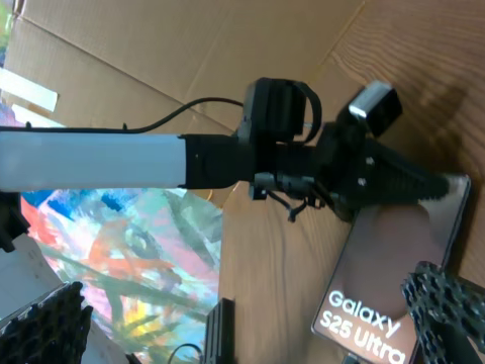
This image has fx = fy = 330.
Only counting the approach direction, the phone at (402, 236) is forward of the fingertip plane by 17 centimetres.
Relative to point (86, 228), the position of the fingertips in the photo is lower.
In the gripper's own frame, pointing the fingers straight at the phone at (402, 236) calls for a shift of 15 centimetres right and 9 centimetres down.
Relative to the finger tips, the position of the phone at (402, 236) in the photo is higher.
